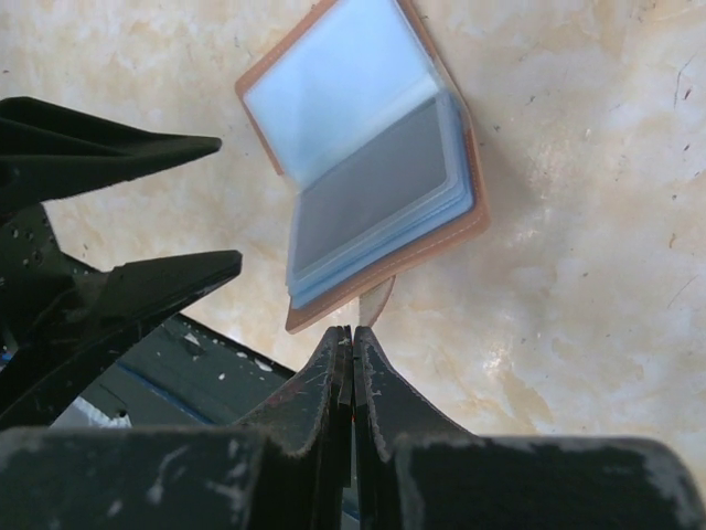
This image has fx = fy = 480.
Can you estimate how far point column 299, row 176 is from point column 206, row 83 (cm)?
Answer: ~9.0 centimeters
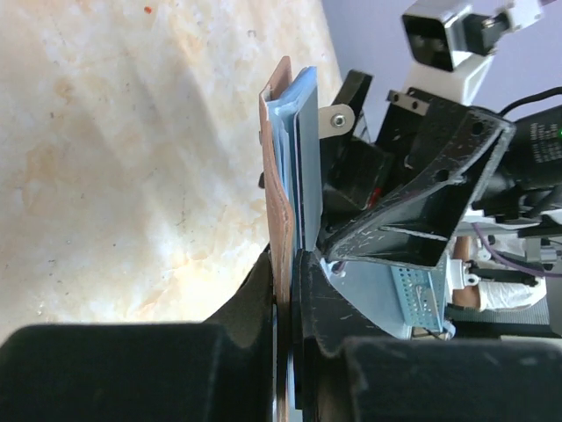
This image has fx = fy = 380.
Can you estimate how far point column 383, row 69 is from point column 48, row 277 (cm)?
Answer: ~65.9 centimeters
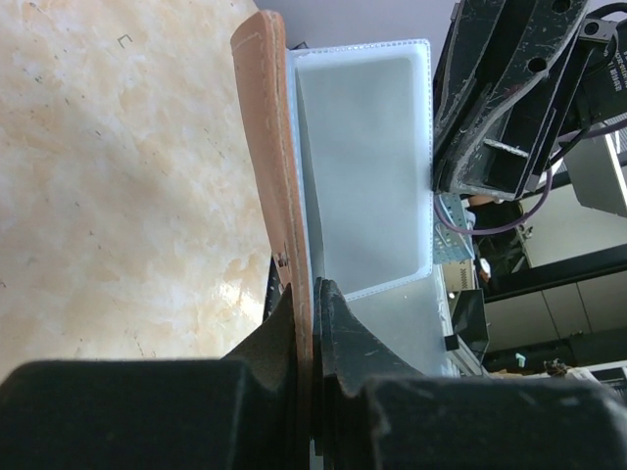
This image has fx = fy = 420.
Can you estimate how far point column 466, row 66 is from point column 66, row 184 (cm)?
Answer: ~22.0 centimeters
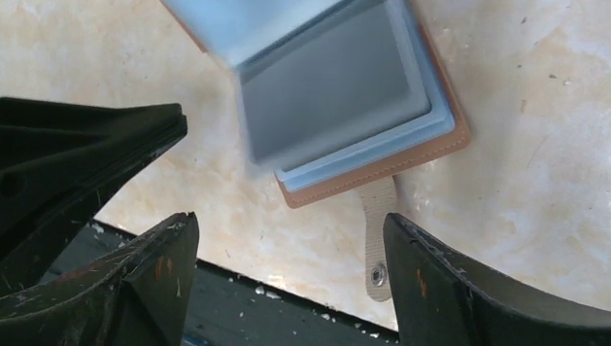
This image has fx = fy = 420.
Can you estimate how far point column 43, row 235 is from point column 54, row 235 (cm)?
Answer: ~0.5 centimeters
